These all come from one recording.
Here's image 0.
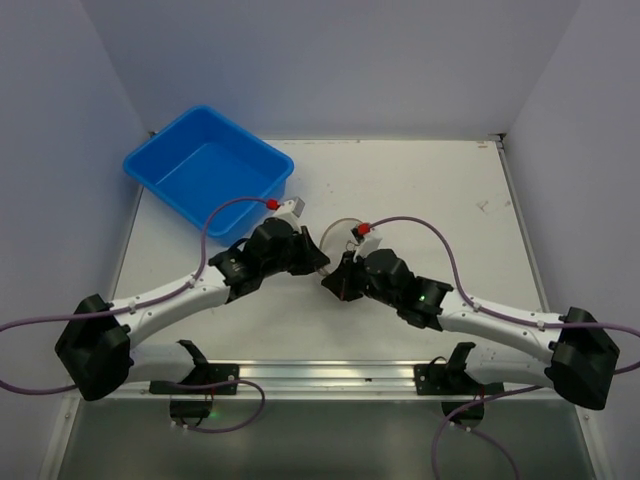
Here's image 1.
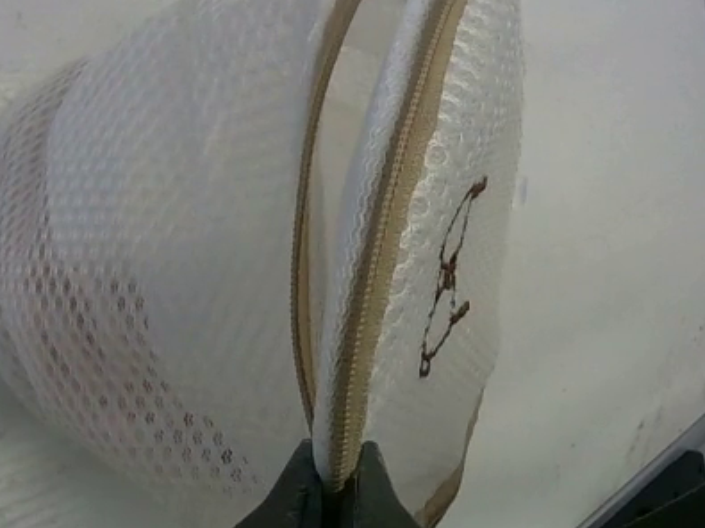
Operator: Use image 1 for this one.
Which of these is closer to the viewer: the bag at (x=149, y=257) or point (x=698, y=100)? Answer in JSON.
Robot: {"answer": "bag at (x=149, y=257)"}
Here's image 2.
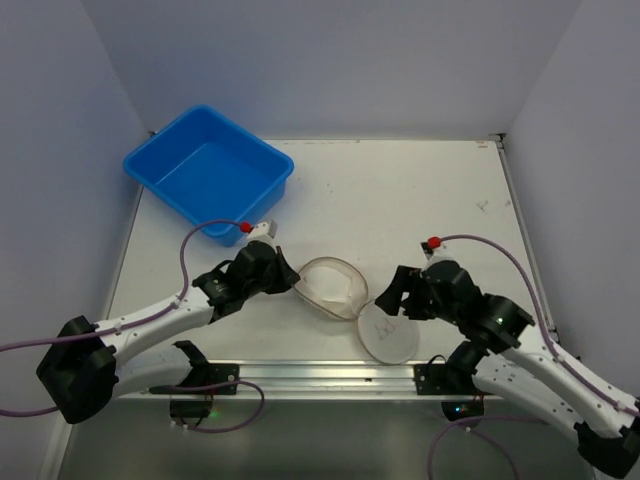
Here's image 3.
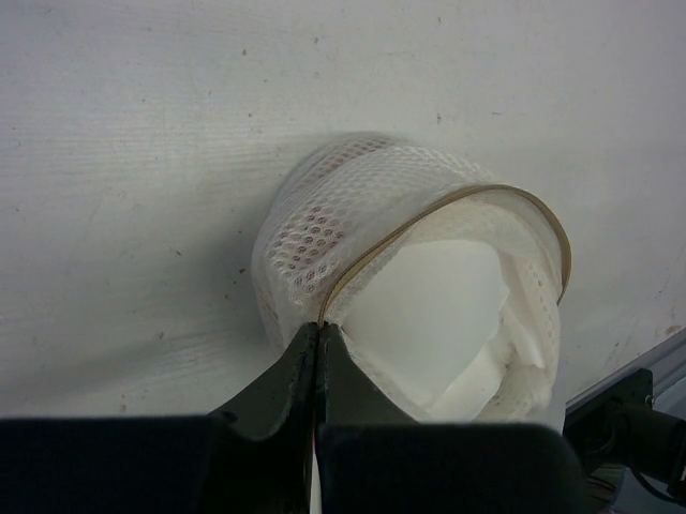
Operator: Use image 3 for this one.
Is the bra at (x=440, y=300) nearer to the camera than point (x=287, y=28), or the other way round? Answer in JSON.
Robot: {"answer": "bra at (x=440, y=300)"}
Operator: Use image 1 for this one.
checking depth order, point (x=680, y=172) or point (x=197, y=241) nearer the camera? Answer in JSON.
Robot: {"answer": "point (x=197, y=241)"}
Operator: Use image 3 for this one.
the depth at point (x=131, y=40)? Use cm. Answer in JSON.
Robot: {"answer_cm": 18.1}
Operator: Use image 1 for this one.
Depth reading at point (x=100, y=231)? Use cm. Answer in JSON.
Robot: {"answer_cm": 18.2}
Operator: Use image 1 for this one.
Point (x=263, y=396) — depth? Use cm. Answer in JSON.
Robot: {"answer_cm": 16.3}
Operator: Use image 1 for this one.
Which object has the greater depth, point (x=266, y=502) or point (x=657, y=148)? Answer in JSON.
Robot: {"answer": "point (x=657, y=148)"}
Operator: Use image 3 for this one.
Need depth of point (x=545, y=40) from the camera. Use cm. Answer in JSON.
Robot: {"answer_cm": 34.5}
